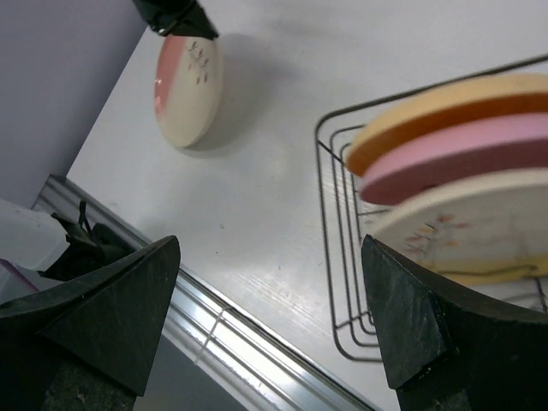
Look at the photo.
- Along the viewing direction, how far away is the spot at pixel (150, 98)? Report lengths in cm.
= 64.0
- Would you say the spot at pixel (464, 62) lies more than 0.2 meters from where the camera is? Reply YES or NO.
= YES
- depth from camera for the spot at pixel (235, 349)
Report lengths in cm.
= 46.4
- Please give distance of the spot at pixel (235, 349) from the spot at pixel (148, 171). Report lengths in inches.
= 13.4
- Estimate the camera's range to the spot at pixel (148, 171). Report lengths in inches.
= 23.6
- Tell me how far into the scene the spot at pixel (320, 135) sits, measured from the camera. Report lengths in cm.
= 48.7
